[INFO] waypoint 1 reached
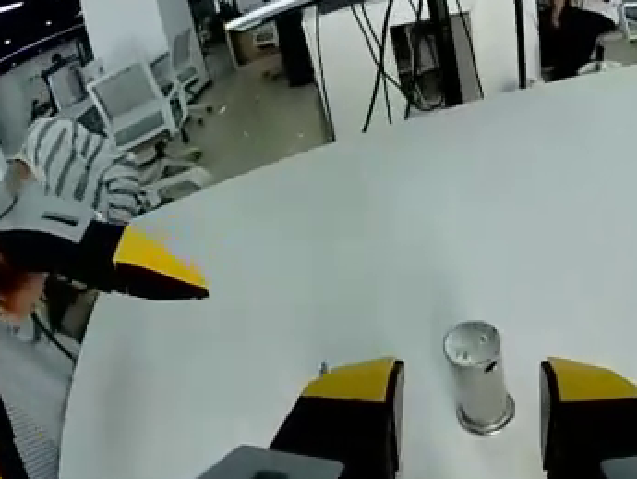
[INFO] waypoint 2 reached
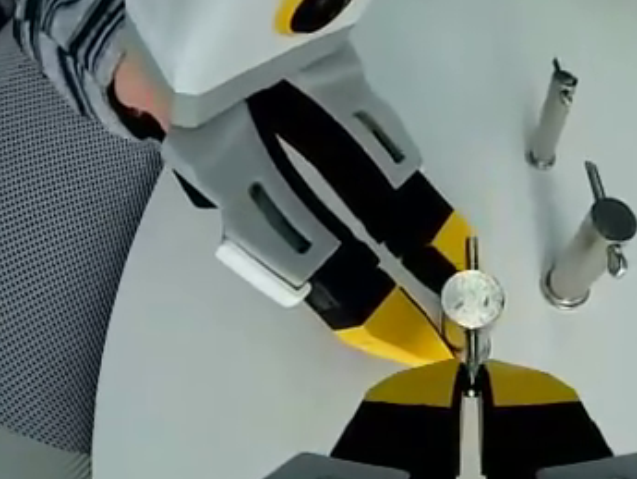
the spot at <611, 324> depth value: 15 cm
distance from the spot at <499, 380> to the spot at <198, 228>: 19 cm
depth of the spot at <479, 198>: 20 cm
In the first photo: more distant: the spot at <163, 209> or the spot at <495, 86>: the spot at <495, 86>
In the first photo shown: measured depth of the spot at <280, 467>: 7 cm
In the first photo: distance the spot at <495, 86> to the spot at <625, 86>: 161 cm
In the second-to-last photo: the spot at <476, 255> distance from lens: 23 cm
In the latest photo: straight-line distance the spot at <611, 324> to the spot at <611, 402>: 4 cm
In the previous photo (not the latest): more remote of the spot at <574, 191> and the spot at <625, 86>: the spot at <625, 86>
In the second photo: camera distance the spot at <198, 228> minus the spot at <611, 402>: 10 cm
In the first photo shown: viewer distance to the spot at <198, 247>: 35 cm
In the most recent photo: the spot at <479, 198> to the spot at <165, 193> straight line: 20 cm
